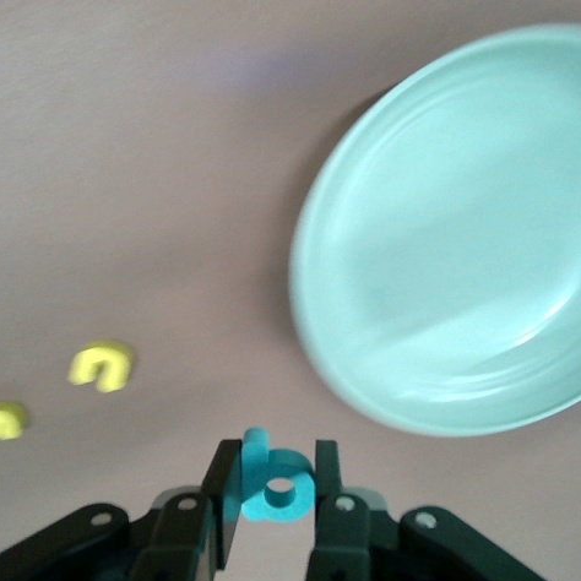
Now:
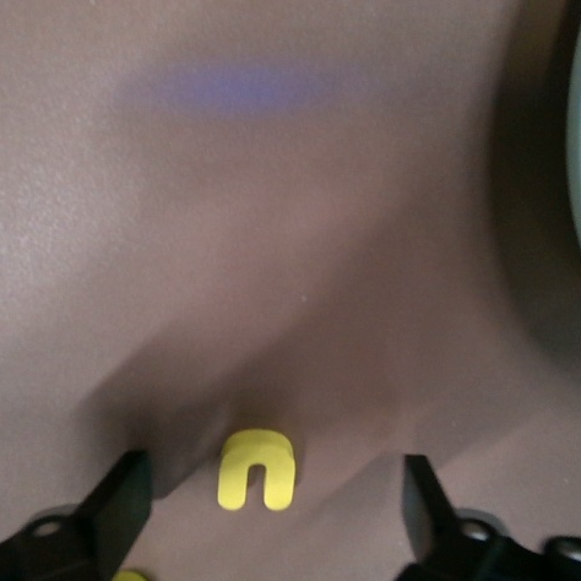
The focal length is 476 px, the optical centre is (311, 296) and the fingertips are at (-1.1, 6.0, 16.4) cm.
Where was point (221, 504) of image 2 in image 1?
[69, 381]
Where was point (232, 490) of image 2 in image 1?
[80, 374]
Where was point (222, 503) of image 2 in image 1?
[70, 380]
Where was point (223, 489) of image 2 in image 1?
[75, 371]
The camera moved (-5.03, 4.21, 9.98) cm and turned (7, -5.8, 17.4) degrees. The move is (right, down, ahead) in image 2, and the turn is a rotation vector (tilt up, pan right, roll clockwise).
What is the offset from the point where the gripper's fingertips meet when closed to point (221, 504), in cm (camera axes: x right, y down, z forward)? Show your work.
In image 1: (69, 381)
Lens distortion: small
Without the rotation = (69, 381) rotated by (-7, 5.8, -17.4) degrees = (163, 499)
Disparity in x = 163 - 221 = -58 px
Pixels from centre = 163 - 311 = -148 px
Depth = (focal length * move right - pixels from centre * move ahead) / disparity = (476 * (-5.03) - (-148) * 9.98) / (-58) = (-2394.28 - (-1477.04)) / (-58) = -917.24 / (-58) = 15.8 cm
Right of the camera = (x - centre x) * depth / focal length = (221 - 311) * 15.8 / 476 = -3.0 cm
Down from the camera = (y - centre y) * depth / focal length = (504 - 296) * 15.8 / 476 = 6.9 cm
From the fingertips = (right, down, depth) - fingertips = (-3.0, 6.9, 15.8) - (-1.1, 6.0, 16.4) = (-1.9, 0.9, -0.6) cm
If I closed now, would that point be between the fingertips? yes
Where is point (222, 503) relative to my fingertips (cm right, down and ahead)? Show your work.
In image 1: (70, 380)
Lens distortion: small
Without the rotation = (70, 380) rotated by (-7, 5.8, -17.4) degrees = (163, 498)
Disparity in x = 163 - 222 = -59 px
Pixels from centre = 163 - 311 = -148 px
Depth = (focal length * move right - pixels from centre * move ahead) / disparity = (476 * (-5.03) - (-148) * 9.98) / (-59) = (-2394.28 - (-1477.04)) / (-59) = -917.24 / (-59) = 15.5 cm
Right of the camera = (x - centre x) * depth / focal length = (222 - 311) * 15.5 / 476 = -2.9 cm
Down from the camera = (y - centre y) * depth / focal length = (503 - 296) * 15.5 / 476 = 6.7 cm
From the fingertips = (right, down, depth) - fingertips = (-2.9, 6.7, 15.5) - (-1.1, 6.0, 16.4) = (-1.8, 0.7, -0.9) cm
If I closed now, would that point be between the fingertips? yes
